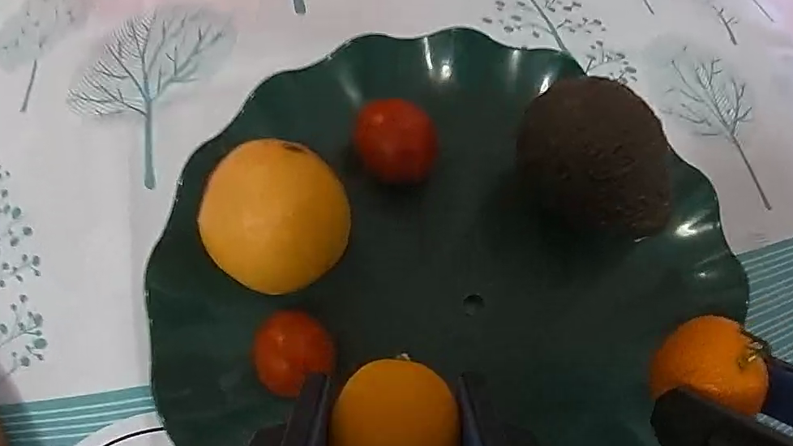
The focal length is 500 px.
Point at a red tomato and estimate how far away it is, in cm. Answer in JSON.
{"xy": [395, 141], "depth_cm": 18.9}
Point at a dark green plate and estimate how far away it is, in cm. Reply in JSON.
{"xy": [551, 362], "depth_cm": 18.4}
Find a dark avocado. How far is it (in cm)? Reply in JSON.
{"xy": [596, 164], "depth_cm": 16.4}
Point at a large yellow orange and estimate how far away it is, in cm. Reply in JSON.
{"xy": [273, 216], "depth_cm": 15.2}
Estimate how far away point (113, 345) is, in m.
0.18
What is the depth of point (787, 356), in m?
0.20
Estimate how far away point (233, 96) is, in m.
0.23
